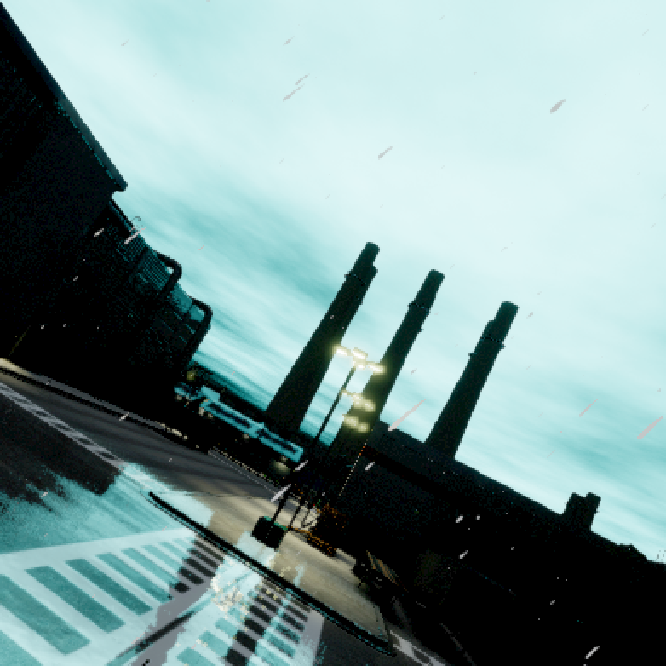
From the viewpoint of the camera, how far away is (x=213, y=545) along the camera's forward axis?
19.8 meters

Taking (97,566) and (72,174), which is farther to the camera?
(97,566)

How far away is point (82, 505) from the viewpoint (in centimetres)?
1483

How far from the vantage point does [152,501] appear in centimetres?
2059

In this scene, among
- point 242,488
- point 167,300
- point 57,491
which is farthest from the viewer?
point 167,300

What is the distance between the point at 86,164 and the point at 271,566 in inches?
777

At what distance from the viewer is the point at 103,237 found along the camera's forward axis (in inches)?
1713

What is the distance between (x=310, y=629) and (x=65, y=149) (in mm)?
16425

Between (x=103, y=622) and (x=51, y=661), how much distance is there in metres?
2.01

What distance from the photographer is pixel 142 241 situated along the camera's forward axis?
49.0m

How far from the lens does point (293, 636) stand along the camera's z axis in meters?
14.9

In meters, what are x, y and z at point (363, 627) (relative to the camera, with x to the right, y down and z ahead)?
(0.96, 10.56, 19.99)

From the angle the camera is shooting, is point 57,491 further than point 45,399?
No

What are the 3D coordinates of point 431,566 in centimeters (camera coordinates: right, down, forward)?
(555, 1369, 3318)

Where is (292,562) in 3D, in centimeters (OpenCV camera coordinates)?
(-197, 1031, 2453)

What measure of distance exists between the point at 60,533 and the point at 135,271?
41.6m

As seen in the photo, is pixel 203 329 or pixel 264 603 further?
pixel 203 329

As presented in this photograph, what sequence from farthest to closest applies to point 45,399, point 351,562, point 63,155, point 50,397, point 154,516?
point 351,562 → point 50,397 → point 45,399 → point 154,516 → point 63,155

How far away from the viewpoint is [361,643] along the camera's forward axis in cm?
1884

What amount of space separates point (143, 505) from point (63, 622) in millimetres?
11846

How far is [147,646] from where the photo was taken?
9.08 m

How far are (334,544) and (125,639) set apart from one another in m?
30.9

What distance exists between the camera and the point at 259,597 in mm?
16672
